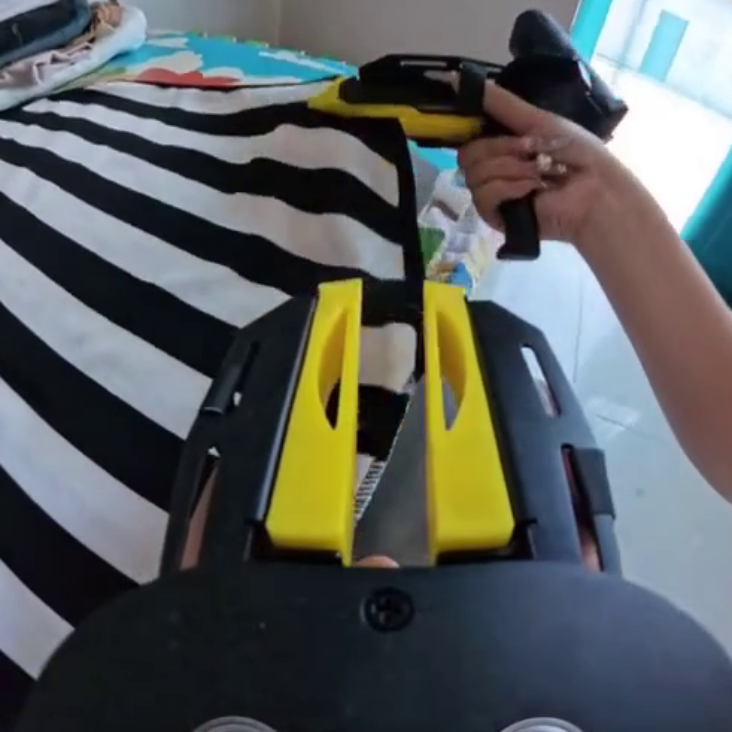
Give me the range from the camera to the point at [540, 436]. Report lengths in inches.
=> The point at [540, 436] sits about 3.0 inches away.
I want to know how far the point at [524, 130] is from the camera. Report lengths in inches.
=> About 8.5 inches.
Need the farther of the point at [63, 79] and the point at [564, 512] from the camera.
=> I'd go with the point at [63, 79].
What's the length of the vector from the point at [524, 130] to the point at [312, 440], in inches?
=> Around 9.2 inches.
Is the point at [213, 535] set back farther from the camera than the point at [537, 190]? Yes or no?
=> no
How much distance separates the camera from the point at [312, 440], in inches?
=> The point at [312, 440] sits about 3.2 inches away.
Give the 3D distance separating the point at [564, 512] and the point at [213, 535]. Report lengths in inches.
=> Approximately 2.3 inches.
